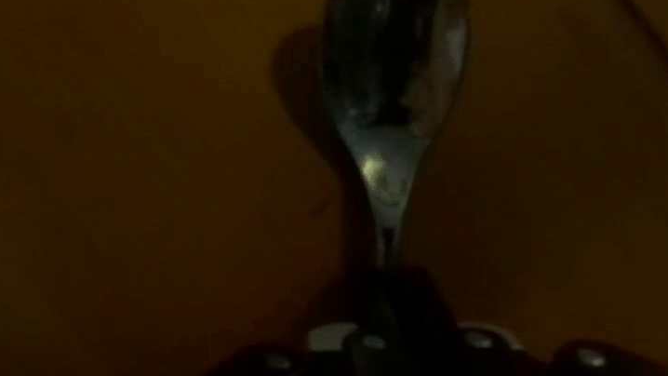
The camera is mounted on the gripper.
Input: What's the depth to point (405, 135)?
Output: The camera is 15.7 centimeters from point (405, 135).
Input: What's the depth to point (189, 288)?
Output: The camera is 16.9 centimeters from point (189, 288).
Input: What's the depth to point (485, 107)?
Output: The camera is 16.9 centimeters from point (485, 107).
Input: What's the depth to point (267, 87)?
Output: The camera is 16.5 centimeters from point (267, 87).
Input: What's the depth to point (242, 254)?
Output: The camera is 16.9 centimeters from point (242, 254).
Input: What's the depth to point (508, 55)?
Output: The camera is 16.8 centimeters from point (508, 55).
